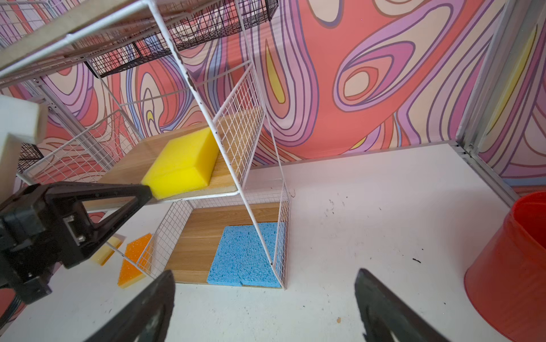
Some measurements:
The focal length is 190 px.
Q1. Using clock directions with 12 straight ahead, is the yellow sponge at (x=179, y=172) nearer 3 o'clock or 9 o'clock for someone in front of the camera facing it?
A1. 3 o'clock

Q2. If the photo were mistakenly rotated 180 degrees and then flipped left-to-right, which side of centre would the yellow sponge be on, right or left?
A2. Left

